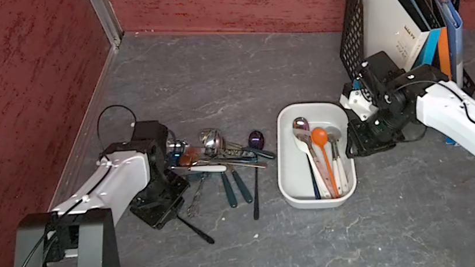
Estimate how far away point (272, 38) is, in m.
1.228
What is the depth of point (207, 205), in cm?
91.3
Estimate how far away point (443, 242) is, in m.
0.865
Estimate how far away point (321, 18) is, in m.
1.226
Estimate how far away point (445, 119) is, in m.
0.589
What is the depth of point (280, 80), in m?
1.135
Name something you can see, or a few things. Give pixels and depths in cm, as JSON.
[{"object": "dark blue handled spoon", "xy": [300, 125], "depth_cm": 101.4}, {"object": "orange spoon", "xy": [319, 136], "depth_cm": 99.6}, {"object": "blue folder", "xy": [455, 24], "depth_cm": 84.5}, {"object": "ornate silver spoon", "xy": [193, 210], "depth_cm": 89.7}, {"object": "teal folder", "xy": [429, 36], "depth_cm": 82.7}, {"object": "orange folder", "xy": [444, 43], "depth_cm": 87.4}]
